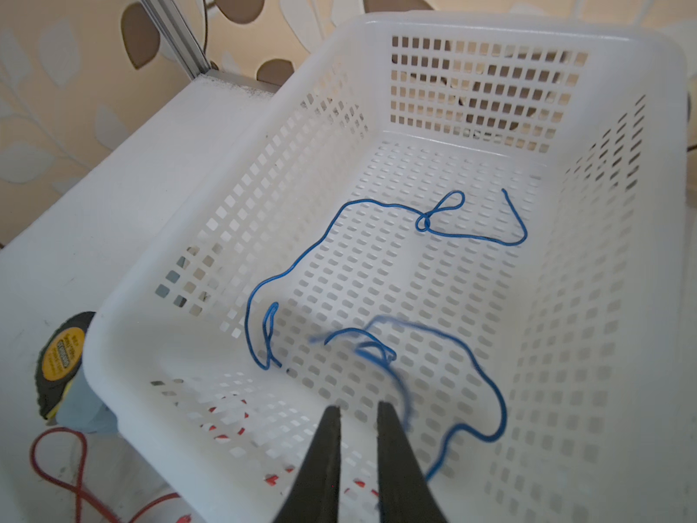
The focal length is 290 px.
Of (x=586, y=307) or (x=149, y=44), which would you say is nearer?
(x=586, y=307)

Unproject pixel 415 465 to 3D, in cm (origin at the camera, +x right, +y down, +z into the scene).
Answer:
(1.6, 4.5, 7.0)

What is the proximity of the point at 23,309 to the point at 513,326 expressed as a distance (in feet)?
1.64

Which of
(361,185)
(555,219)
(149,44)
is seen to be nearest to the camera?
(555,219)

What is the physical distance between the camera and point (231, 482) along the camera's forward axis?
4.89 inches

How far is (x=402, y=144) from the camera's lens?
32.6 cm

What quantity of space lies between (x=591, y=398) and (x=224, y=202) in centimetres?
23.7

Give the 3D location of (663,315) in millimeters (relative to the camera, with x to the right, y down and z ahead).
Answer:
(127, 21, 115)

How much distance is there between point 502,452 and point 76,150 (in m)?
0.66

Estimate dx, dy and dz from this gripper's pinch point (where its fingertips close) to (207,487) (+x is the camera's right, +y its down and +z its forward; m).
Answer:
(-0.060, 0.039, 0.030)

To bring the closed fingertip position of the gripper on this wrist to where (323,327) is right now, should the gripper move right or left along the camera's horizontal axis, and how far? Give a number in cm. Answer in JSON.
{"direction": "left", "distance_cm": 2.2}

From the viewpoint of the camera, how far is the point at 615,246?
5.97 inches

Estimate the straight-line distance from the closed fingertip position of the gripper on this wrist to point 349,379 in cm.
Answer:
13.8

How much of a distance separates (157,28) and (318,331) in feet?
1.86

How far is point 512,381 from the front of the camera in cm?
20.0

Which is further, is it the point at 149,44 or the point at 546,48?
the point at 149,44

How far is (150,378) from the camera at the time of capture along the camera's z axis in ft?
0.55

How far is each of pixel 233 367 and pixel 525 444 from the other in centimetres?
20.4

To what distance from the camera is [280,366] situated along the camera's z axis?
0.798 ft

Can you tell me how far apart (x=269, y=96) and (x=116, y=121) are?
0.28 meters

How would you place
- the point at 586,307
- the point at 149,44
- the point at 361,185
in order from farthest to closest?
the point at 149,44
the point at 361,185
the point at 586,307

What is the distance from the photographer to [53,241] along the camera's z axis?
385 mm

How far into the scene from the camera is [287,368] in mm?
242

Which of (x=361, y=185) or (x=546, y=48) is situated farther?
(x=361, y=185)

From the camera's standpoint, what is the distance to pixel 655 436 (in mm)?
100

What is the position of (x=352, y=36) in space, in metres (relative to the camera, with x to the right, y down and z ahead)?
(0.004, -0.199, 0.272)

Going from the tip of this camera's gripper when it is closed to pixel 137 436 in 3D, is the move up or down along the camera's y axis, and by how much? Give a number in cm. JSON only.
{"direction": "down", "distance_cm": 2.8}
